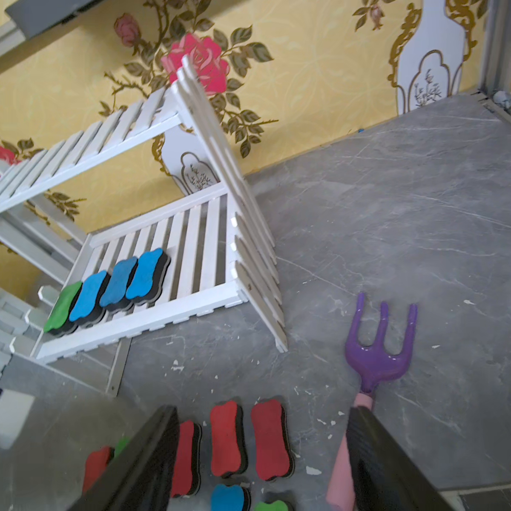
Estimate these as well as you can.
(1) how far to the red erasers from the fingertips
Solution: 253 mm.
